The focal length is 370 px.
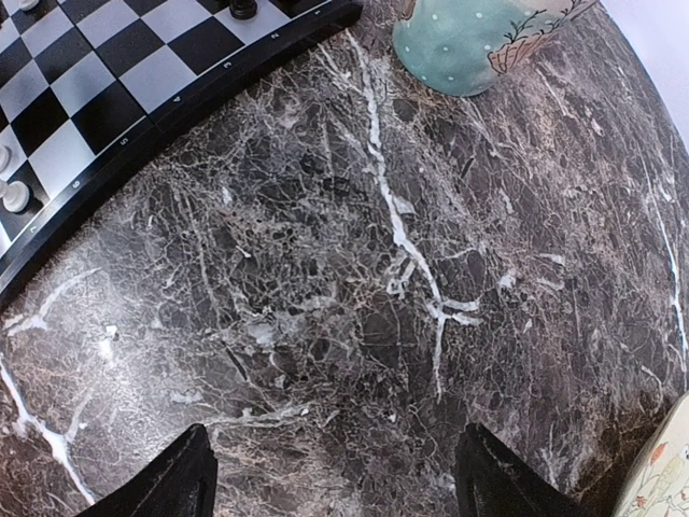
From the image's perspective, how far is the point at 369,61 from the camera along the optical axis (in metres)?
0.200

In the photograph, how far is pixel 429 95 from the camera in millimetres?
204

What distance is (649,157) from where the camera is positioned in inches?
9.58

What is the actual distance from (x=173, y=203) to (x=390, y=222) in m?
0.110

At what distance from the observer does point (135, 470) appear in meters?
0.147

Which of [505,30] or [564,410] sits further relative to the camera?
[564,410]

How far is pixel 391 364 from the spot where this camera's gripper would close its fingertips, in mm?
89

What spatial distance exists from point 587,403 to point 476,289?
12.5 cm

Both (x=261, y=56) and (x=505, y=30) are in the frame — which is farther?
(x=261, y=56)

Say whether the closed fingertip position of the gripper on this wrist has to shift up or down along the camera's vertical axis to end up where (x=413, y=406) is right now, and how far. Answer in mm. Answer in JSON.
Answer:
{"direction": "down", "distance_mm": 24}

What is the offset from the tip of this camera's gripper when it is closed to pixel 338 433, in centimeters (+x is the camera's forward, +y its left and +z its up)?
(7.5, -0.2, -3.4)

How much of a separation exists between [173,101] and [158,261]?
0.260 feet

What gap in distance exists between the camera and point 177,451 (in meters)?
0.075

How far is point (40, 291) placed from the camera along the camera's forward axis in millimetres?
150

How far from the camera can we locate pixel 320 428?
6.60 inches

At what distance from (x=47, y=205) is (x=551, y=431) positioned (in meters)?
0.314

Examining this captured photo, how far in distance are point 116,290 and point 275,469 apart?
117 millimetres

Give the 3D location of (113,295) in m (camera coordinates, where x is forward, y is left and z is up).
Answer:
(0.158, 0.108, -0.018)

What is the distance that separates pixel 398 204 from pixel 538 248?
95 millimetres

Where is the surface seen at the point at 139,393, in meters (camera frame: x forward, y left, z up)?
(0.154, 0.095, -0.065)

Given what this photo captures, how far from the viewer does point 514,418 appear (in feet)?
0.611

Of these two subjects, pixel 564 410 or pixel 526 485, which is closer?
pixel 526 485

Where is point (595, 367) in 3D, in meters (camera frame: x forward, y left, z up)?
(0.202, -0.179, -0.074)

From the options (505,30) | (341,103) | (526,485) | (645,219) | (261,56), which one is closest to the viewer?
(526,485)

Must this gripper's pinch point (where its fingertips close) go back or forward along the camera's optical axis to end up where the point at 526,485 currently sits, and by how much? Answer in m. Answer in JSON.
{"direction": "back", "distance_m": 0.034}

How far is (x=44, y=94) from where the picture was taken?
146 millimetres

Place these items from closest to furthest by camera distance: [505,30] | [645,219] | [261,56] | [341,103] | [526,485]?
[526,485]
[505,30]
[261,56]
[341,103]
[645,219]
